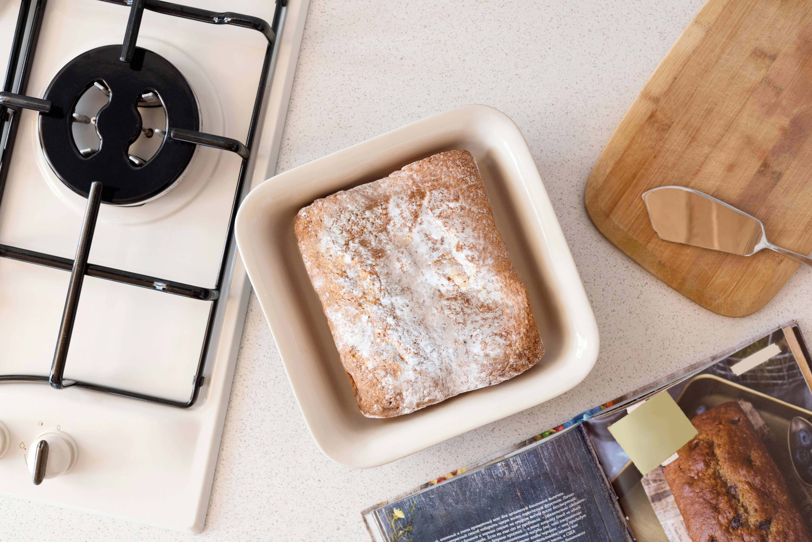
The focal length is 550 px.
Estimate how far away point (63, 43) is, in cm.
41.5
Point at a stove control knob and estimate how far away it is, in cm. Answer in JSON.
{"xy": [51, 455], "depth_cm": 40.5}
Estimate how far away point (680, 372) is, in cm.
44.7
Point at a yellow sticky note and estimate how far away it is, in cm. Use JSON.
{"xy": [653, 431], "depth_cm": 43.3}
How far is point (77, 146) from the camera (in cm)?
40.2
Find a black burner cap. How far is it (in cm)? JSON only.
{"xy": [118, 124], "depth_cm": 38.8}
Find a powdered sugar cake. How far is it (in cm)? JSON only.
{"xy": [417, 287], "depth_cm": 37.4}
